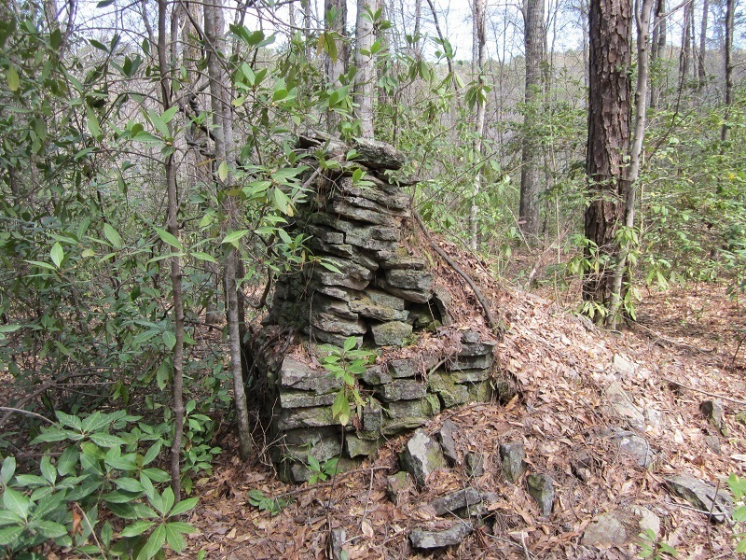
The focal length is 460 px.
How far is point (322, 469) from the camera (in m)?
3.344
